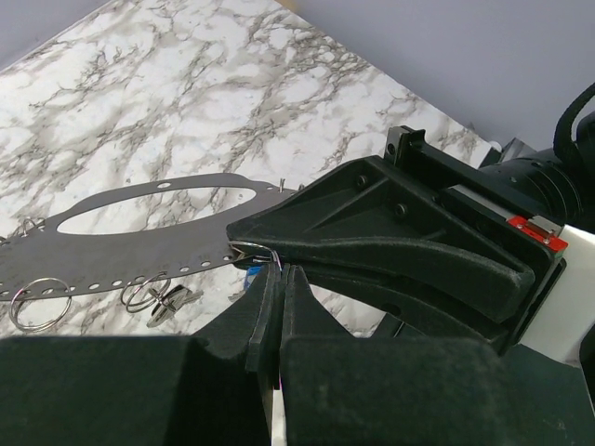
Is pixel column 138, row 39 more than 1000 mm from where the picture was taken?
No.
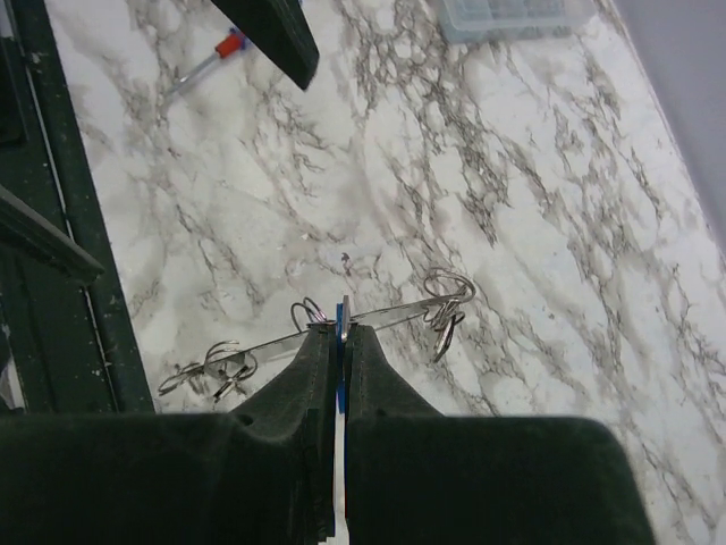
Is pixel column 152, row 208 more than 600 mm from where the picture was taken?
No.
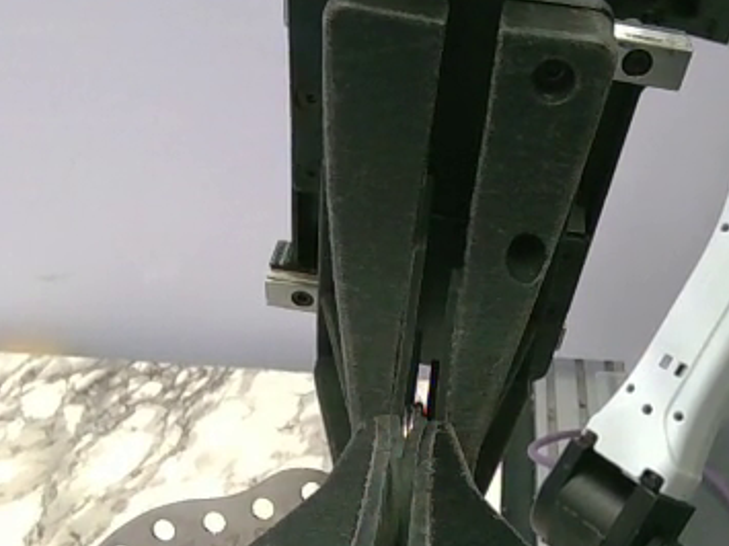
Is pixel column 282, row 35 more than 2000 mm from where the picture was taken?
No.
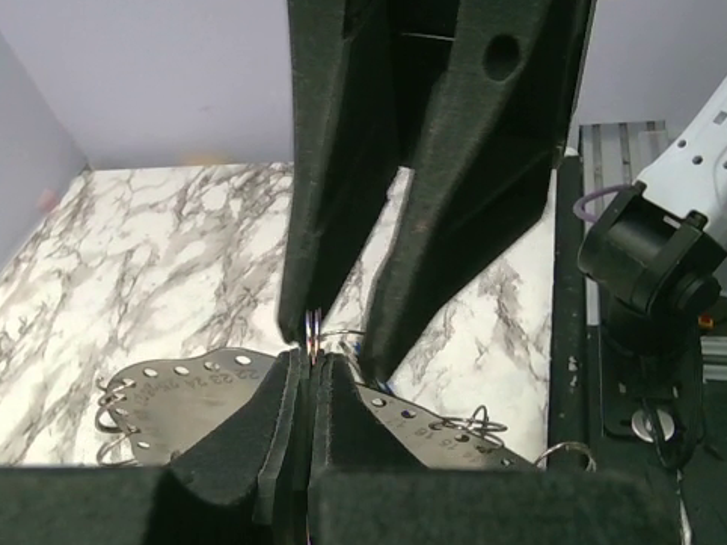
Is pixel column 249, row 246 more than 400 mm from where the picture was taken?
Yes.
